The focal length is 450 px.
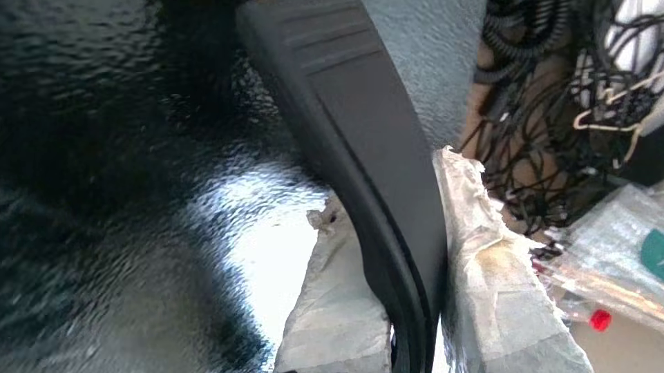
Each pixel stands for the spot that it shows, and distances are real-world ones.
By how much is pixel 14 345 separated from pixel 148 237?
3.30 inches

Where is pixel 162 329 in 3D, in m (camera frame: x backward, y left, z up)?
(-0.300, 0.110, -0.094)

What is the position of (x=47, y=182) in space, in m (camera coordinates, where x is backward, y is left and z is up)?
(-0.226, 0.137, 0.002)

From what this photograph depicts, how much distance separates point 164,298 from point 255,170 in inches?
3.98

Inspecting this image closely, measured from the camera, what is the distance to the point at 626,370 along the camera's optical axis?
65.8 cm

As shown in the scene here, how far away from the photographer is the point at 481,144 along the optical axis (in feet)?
2.19

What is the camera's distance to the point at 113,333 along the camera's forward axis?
0.915 feet

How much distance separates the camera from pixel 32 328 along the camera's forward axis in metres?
0.25

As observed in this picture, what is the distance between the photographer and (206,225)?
0.29 m

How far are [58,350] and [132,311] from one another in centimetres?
4.1

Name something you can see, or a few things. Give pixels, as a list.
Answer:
- glossy black case [63,147]

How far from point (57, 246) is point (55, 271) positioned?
1.5 cm

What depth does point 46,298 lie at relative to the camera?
24.7 centimetres

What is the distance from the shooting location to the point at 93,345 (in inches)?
10.81

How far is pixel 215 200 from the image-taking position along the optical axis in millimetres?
286
